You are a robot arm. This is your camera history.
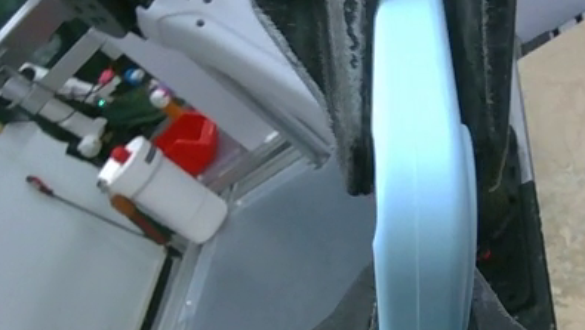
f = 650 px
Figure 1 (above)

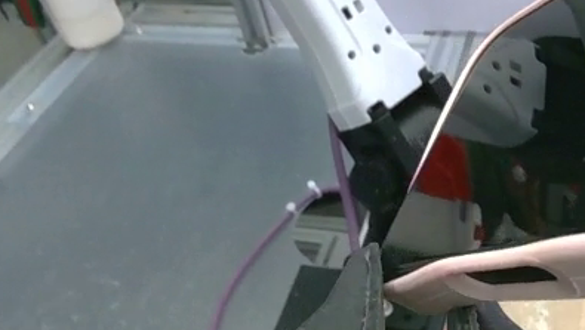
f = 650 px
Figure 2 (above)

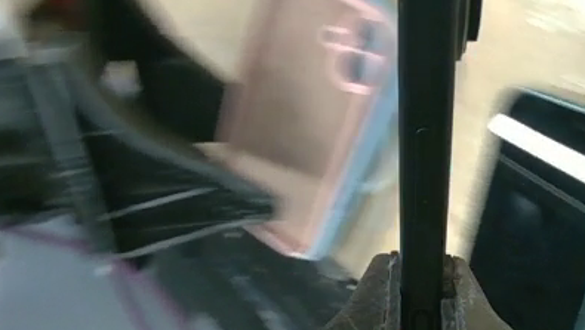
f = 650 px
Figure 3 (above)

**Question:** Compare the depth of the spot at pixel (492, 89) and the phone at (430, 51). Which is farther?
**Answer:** the spot at pixel (492, 89)

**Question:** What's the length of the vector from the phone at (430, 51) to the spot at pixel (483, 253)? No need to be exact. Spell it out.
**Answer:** two hundred thirty-five millimetres

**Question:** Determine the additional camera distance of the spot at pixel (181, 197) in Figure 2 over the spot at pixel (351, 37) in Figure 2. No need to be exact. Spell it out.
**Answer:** two hundred nineteen millimetres

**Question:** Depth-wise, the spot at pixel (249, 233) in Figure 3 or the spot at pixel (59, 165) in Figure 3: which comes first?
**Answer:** the spot at pixel (59, 165) in Figure 3

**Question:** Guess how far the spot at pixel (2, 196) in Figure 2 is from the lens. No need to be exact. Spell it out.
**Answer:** seven hundred thirteen millimetres

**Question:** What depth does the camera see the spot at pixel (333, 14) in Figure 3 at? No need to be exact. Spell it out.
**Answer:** three hundred thirty-seven millimetres

